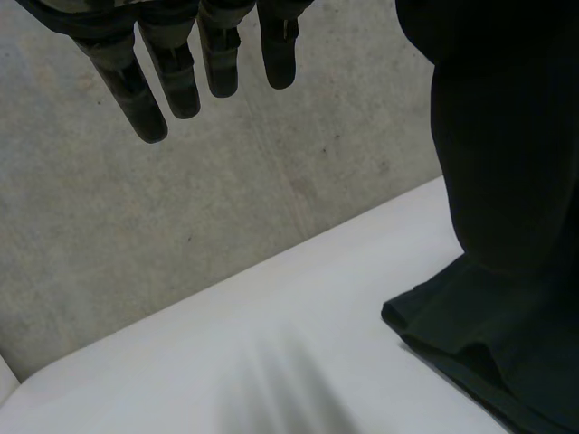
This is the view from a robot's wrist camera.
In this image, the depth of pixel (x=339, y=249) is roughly 640 mm.
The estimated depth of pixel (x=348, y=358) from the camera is 406 mm.
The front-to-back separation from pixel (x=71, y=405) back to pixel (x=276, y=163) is 198 mm.
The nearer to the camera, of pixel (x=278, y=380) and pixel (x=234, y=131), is pixel (x=278, y=380).
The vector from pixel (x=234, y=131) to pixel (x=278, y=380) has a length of 437 mm.
